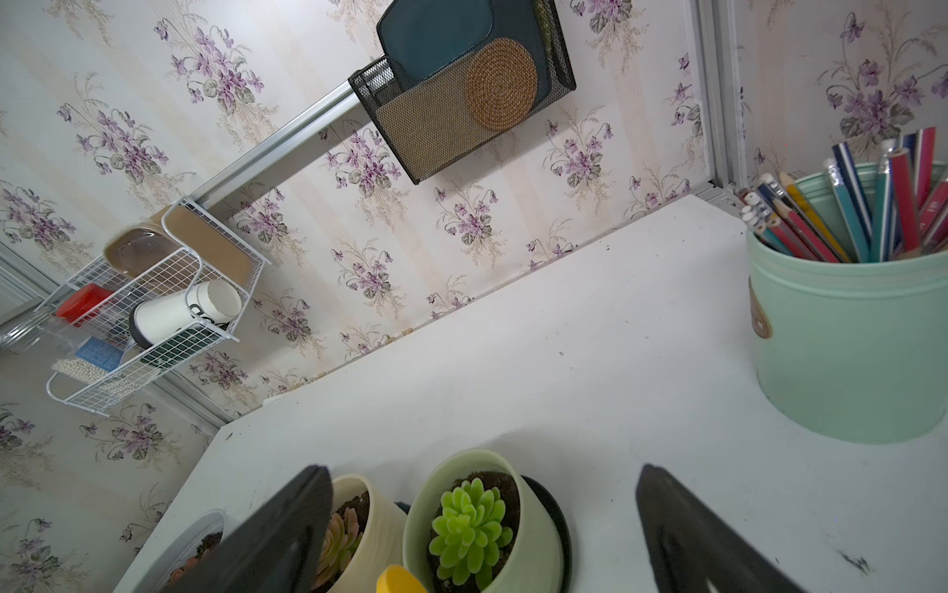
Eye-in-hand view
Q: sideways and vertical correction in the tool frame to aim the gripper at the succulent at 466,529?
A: Left by 0.009 m, then down by 0.156 m.
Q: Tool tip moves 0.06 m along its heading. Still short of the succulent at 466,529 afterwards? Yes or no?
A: Yes.
